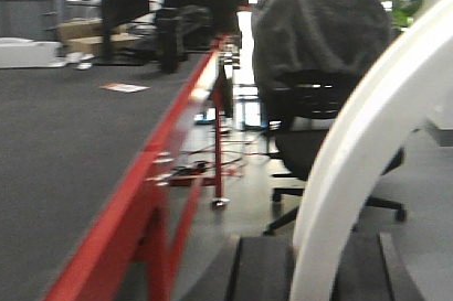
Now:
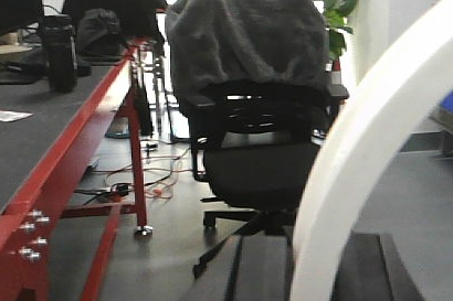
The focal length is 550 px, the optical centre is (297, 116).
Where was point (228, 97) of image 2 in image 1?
[299, 85]
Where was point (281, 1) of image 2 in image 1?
[352, 0]
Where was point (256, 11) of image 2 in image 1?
[330, 7]
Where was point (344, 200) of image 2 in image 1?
moved
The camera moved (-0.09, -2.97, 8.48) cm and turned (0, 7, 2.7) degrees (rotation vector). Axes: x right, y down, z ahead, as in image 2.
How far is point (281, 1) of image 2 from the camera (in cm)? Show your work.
Match in image 1: (352, 0)
Lens distortion: small
Without the rotation = (352, 0) rotated by (0, -7, -2.7) degrees = (279, 0)
Disparity in x = 279 - 281 = -2 px, too small to triangulate
Depth: about 221.8 cm
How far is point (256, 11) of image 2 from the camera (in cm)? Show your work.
Match in image 1: (330, 7)
Lens distortion: small
Without the rotation = (330, 7) rotated by (0, -7, -2.7) degrees = (258, 7)
Disparity in y = 7 - 11 = -4 px, too small to triangulate
Depth: about 220.0 cm
